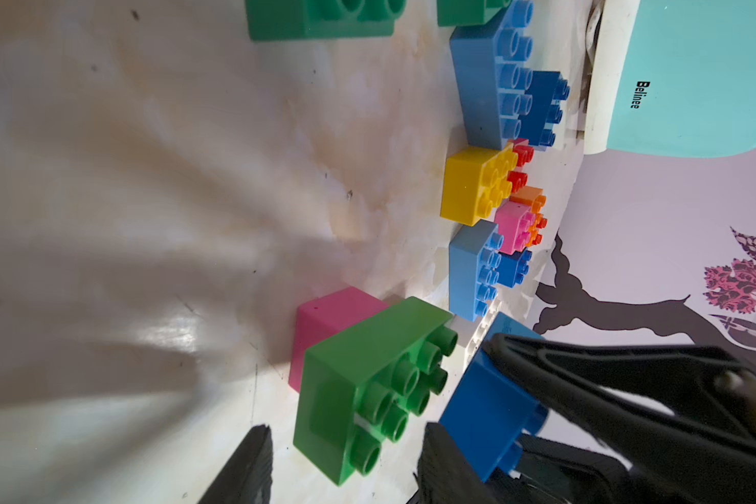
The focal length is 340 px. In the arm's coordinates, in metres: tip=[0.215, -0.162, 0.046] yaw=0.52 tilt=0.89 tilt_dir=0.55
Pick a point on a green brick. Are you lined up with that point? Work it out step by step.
Green brick: at (358, 382)
Spot straight below the gripper: (342, 446)
Offset right in the picture: about 0.002 m
Offset up in the picture: about 0.022 m
Picture right, in the arm's axes = (cos(yaw), sin(yaw)) = (cos(0.52), sin(0.52)) = (0.868, 0.497)
Picture up, in the arm's axes = (-sin(yaw), cos(yaw)) = (-0.497, 0.868)
Move = offset right * picture right + offset up * picture up = 0.002 * (0.868, 0.497) + 0.022 * (-0.497, 0.868) = (-0.009, 0.020) m
Target = tip + move = (0.215, -0.162) + (-0.009, 0.020) = (0.206, -0.142) m
Distance to move = sqrt((-0.009)^2 + 0.020^2) = 0.022 m
Lined up (within 0.02 m)? 0.022 >= 0.02, so no
